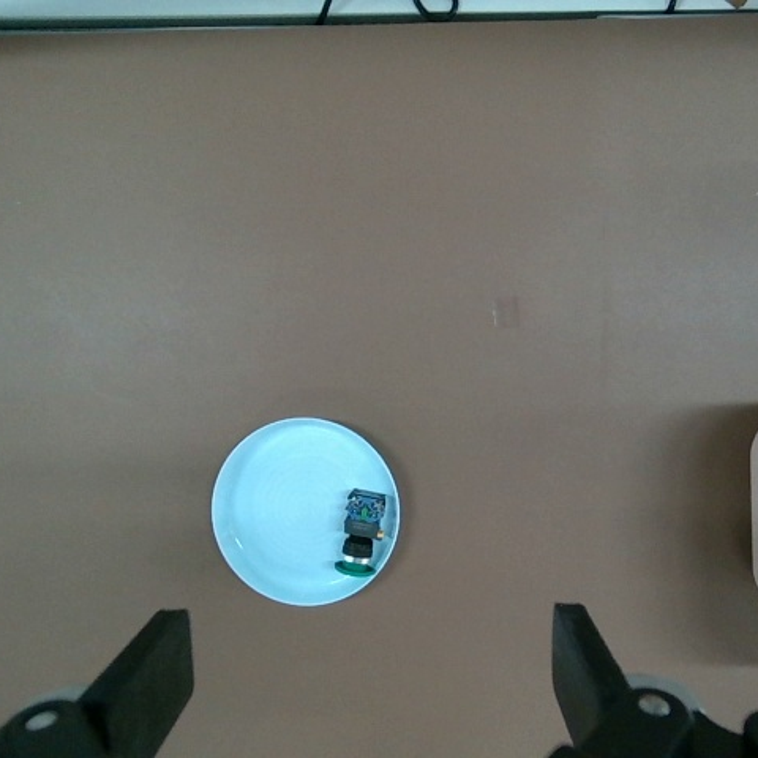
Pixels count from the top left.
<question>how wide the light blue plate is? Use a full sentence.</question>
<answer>The span of the light blue plate from edge to edge is 7.2 inches.</answer>
